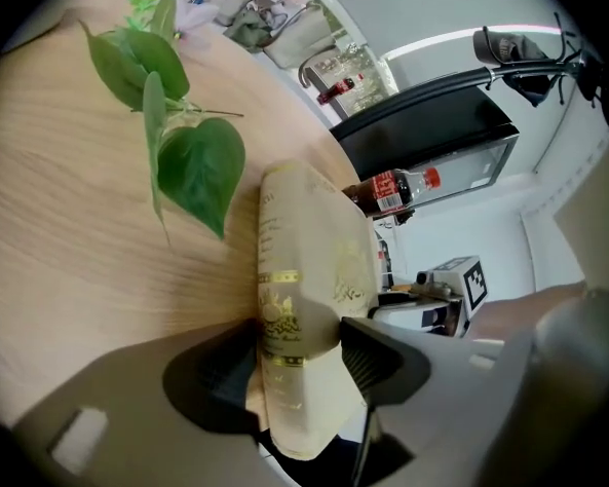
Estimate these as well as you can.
Find which of the surface at <272, 184> and the surface at <303, 344> lies farther from the camera.

The surface at <272, 184>.

How far away from the viewer does the surface at <427, 161> sit? Answer in mm.

404 mm.

Which is farther from the spot the photo was taken from, the surface at <379, 207> or the surface at <378, 169>?

The surface at <378, 169>.

depth of the surface at <344, 117>
Answer in mm.

864 mm.

